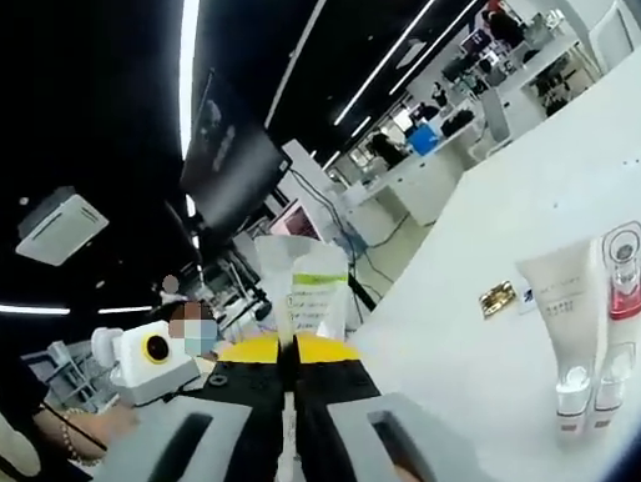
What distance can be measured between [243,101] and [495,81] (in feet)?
12.06

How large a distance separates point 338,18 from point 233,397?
3765mm

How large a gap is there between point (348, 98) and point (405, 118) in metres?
1.23

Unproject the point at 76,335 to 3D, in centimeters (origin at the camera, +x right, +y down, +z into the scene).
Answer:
(-492.7, 216.7, 344.1)

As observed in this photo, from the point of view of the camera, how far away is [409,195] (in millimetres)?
2928

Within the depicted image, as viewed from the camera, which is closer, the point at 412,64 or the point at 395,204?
the point at 395,204

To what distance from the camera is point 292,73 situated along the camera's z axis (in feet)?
9.83

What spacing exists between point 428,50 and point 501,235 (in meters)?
5.61

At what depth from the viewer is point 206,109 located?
2.171 feet

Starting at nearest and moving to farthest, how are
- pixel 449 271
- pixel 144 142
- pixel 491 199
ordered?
pixel 449 271 < pixel 491 199 < pixel 144 142

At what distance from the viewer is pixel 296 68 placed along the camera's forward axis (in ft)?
9.93

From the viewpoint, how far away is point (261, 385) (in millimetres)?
73

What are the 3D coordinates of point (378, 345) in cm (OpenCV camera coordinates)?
(13.0, 22.7, 53.6)

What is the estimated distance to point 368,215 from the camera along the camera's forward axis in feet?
12.71

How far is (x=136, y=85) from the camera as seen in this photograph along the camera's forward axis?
1.57 metres

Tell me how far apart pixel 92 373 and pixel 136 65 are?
18.388ft

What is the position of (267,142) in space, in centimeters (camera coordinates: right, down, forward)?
(-12.4, -23.4, 59.1)

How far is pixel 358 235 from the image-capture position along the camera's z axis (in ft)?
13.57

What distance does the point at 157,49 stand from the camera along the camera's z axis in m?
1.42

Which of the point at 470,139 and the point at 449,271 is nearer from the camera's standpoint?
the point at 449,271

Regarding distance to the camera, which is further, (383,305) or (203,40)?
(203,40)

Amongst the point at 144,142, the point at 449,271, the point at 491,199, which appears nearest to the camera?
the point at 449,271

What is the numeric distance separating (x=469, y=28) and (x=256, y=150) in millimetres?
5617
